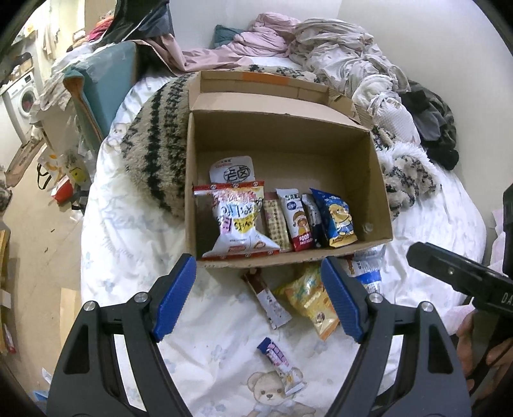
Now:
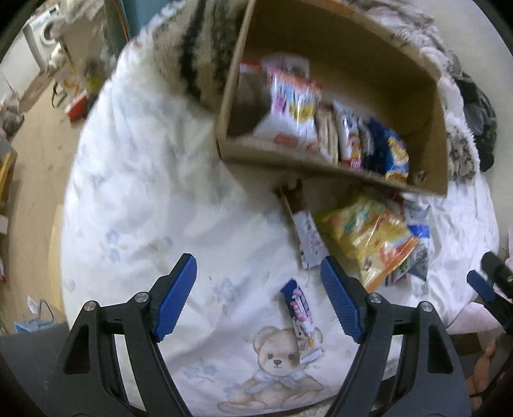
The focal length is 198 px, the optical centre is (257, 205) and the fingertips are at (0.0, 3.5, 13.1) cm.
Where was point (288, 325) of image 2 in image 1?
[271, 369]
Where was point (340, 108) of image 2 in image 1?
[283, 195]
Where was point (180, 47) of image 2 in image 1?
[146, 169]
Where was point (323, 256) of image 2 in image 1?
[286, 318]
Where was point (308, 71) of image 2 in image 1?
[252, 166]
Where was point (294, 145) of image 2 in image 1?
[243, 250]
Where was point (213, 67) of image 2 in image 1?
[175, 187]
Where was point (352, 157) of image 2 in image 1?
[299, 234]
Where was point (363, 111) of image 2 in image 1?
[307, 183]
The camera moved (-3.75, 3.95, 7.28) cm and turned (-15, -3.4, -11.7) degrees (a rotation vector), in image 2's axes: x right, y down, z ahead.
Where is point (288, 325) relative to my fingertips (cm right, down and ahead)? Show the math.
Same point in image 1: (271, 369)
Lens distortion: too large to triangulate
Depth ≈ 16.4 cm
Right of the camera ≈ 3.0 cm
Down from the camera ≈ 11.6 cm
From the fingertips = (right, down, depth) − fingertips = (3.0, 11.6, 16.4) − (0.0, 3.5, 13.1) = (3.0, 8.1, 3.3) cm
Between the fingers? no
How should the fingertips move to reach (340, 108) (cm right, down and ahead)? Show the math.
Same point in image 1: (283, 195)
Lens distortion: too large to triangulate
Depth ≈ 21.7 cm
Right of the camera ≈ 10.6 cm
Down from the camera ≈ -12.5 cm
From the fingertips = (right, down, depth) − fingertips = (10.6, -12.5, 21.7) − (0.0, 3.5, 13.1) = (10.6, -16.0, 8.6) cm
Between the fingers? no
